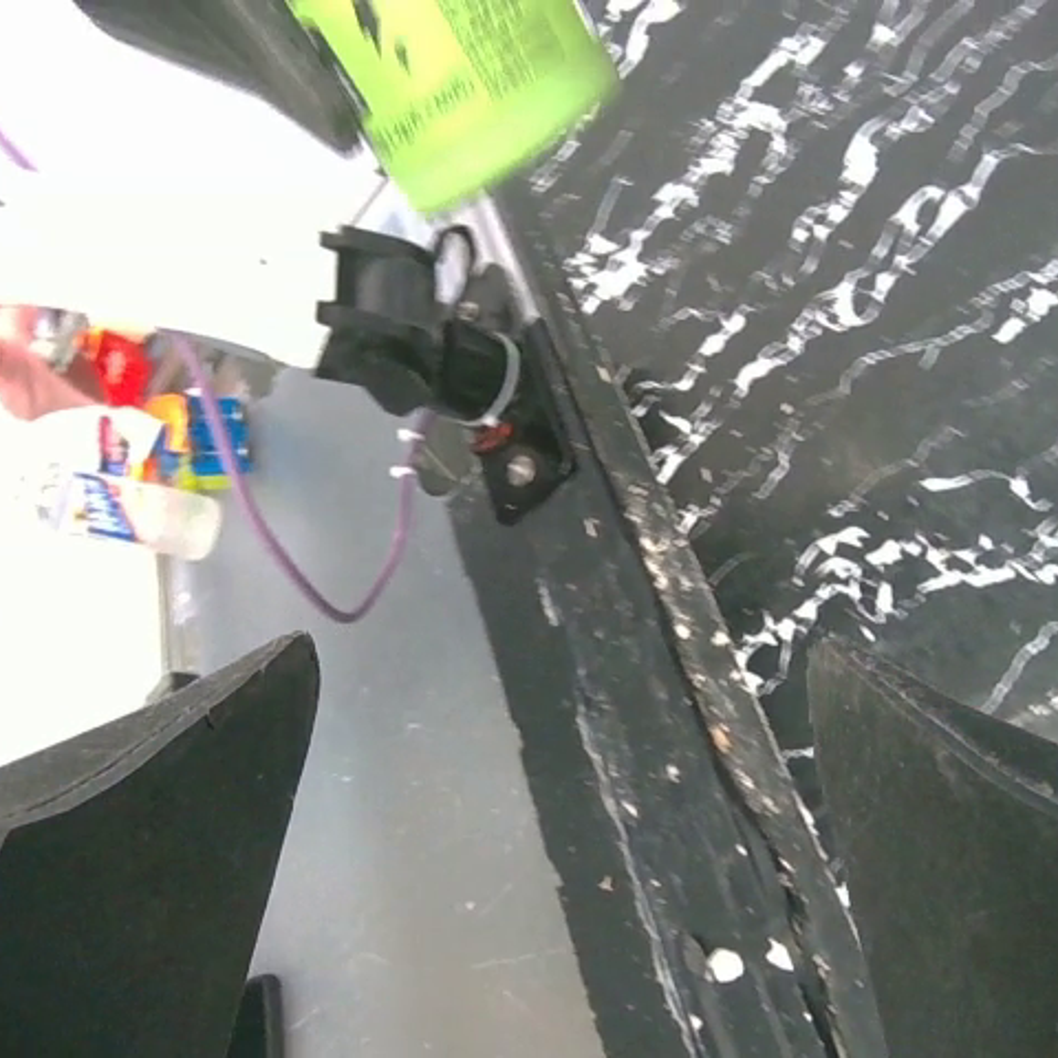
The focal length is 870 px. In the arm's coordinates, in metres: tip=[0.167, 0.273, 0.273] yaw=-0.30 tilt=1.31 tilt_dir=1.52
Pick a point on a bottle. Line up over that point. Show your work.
Bottle: pixel (457, 76)
Where the gripper would land: (1024, 760)
Gap right in the picture ≈ 0.011 m, after correcting for the viewing angle (in raw pixels, the point is left of the landing spot)
Gap up in the picture ≈ 0.091 m
Picture right, in the arm's axes = (cos(yaw), sin(yaw)) = (cos(-0.30), sin(-0.30)) = (0.955, -0.296)
Picture up, in the arm's axes = (-sin(yaw), cos(yaw)) = (0.296, 0.955)
Move = gap right × picture right + gap up × picture up = 0.011 × (0.955, -0.296) + 0.091 × (0.296, 0.955) = (0.037, 0.084) m
New position = tip + move = (0.167, 0.273) + (0.037, 0.084) = (0.204, 0.357) m
Length of the move = √(0.037² + 0.084²) = 0.092 m
Lined up to begin with (within 0.02 m)? 0.092 ≥ 0.02, so no
